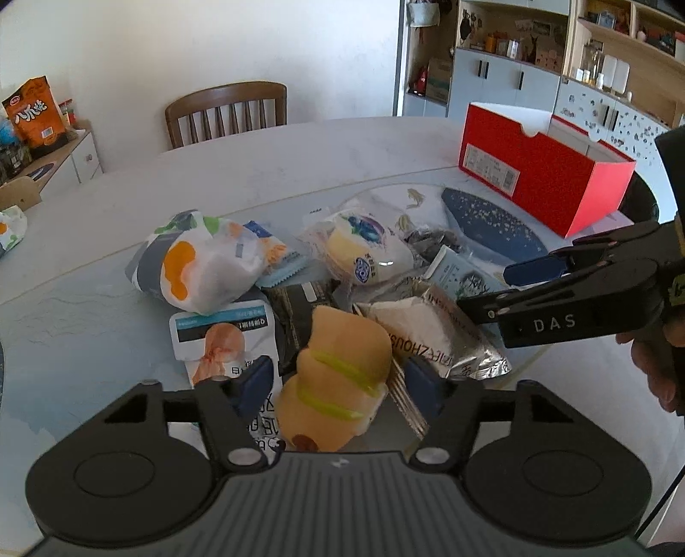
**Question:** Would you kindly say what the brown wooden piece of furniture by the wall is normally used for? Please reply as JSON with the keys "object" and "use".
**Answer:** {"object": "wooden chair", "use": "sitting on"}

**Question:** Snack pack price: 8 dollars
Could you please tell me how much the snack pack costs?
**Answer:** The snack pack costs 8 dollars.

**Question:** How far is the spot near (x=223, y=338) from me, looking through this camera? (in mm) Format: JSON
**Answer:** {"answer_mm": 199}

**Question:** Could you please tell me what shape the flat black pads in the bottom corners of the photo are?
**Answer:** Roughly round

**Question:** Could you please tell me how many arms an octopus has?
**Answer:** Eight arms

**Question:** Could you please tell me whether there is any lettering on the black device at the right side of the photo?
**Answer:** Yes, there is.

